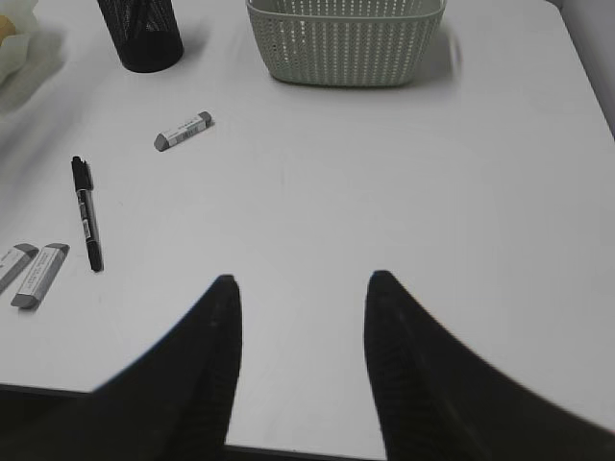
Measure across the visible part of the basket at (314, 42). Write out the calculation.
Actual span ≈ 18.3 cm
Edge pixels: (257, 43), (429, 43)
Apparent span = 429 − 257 = 172 px
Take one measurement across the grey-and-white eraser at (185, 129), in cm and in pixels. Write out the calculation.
Actual span ≈ 6.5 cm
Edge pixels: (154, 145), (211, 117)
Apparent span = √((211 − 154)² + (145 − 117)²) = 64 px
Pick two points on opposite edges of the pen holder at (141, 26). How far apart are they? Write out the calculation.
Actual span ≈ 7.4 cm
Edge pixels: (113, 39), (176, 22)
Apparent span = √((176 − 113)² + (39 − 22)²) = 65 px
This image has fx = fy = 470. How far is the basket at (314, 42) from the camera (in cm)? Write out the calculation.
Distance from the camera = focal length × actual span / apparent span = 470 × 18.3 / 172 = 50.0 cm
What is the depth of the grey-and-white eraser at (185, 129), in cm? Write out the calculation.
Distance from the camera = focal length × actual span / apparent span = 470 × 6.5 / 64 = 47.7 cm
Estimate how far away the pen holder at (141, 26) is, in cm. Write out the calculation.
Distance from the camera = focal length × actual span / apparent span = 470 × 7.4 / 65 = 53.5 cm
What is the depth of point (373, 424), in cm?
31.2
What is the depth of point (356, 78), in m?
0.528
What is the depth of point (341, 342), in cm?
34.7
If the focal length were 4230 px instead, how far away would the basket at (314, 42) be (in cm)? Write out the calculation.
Distance from the camera = focal length × actual span / apparent span = 4230 × 18.3 / 172 = 450.1 cm
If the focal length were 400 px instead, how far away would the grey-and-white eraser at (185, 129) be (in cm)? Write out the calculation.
Distance from the camera = focal length × actual span / apparent span = 400 × 6.5 / 64 = 40.6 cm
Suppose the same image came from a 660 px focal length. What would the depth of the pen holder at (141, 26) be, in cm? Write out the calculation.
Distance from the camera = focal length × actual span / apparent span = 660 × 7.4 / 65 = 75.1 cm
